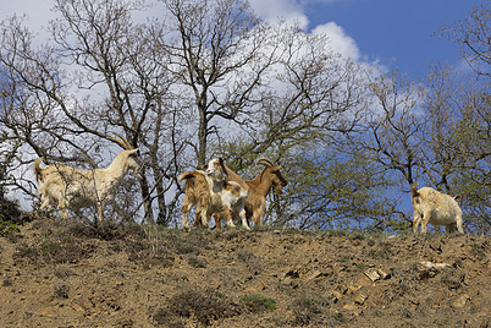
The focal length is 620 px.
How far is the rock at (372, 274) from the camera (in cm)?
1316.4
